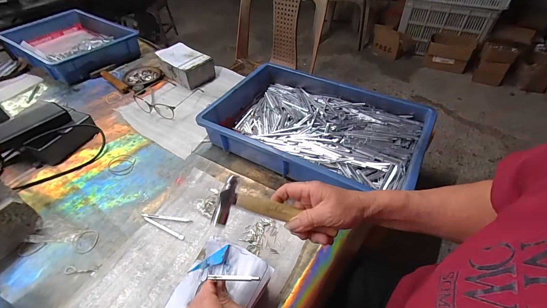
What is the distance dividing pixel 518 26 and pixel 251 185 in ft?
5.934

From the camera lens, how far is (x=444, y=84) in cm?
153.0

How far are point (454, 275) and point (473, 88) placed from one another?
1613mm

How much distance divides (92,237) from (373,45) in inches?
74.22

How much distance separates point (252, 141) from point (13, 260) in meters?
0.426

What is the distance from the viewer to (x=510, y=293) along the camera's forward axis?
192mm

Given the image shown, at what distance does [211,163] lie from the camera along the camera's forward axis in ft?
1.884

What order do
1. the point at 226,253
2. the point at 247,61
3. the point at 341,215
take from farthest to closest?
the point at 247,61, the point at 226,253, the point at 341,215

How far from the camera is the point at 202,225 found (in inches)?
18.41

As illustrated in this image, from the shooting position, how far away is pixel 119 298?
0.386 meters

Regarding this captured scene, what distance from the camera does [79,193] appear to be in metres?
0.515

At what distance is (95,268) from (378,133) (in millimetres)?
554

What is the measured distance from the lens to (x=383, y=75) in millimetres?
1714

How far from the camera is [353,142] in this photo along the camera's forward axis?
541 millimetres

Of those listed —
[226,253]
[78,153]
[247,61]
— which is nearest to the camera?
[226,253]

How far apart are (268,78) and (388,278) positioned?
20.65 inches

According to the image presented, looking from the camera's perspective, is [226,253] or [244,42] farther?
[244,42]

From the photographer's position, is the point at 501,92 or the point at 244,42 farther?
the point at 501,92

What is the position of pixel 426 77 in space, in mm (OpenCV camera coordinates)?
(894, -451, 1578)

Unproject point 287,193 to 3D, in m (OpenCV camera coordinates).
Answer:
(0.018, 0.051, 0.343)

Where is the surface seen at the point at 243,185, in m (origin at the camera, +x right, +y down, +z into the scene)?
(-0.060, 0.063, 0.532)

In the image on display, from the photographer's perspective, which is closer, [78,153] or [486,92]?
[78,153]

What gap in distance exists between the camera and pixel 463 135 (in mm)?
1305
